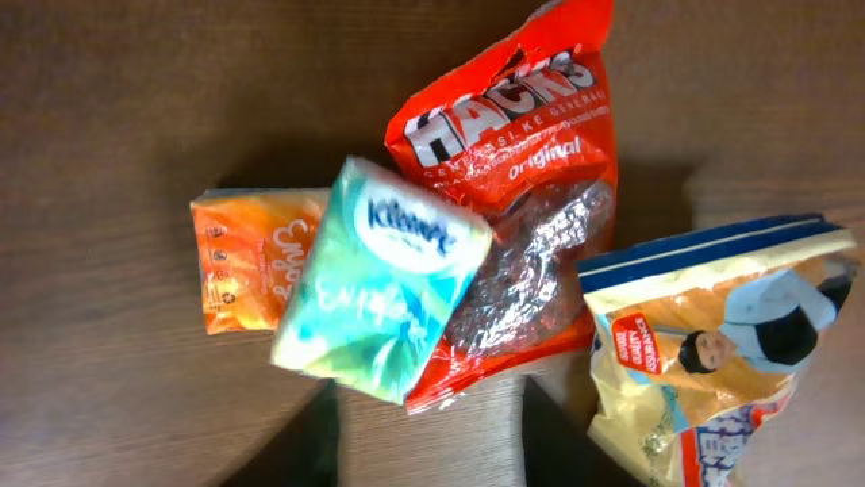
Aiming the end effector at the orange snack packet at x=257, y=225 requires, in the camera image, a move up.
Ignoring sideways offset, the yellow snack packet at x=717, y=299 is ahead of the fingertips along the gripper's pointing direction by 8.4 cm.
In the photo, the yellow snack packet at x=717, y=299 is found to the right of the gripper.
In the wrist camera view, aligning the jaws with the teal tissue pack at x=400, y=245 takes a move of 1.0 cm to the left and 1.2 cm up.
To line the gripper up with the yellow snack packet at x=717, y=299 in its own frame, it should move 12.0 cm to the right and 3.0 cm down.
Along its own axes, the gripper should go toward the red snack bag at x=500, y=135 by 2.5 cm to the right and 3.7 cm up.
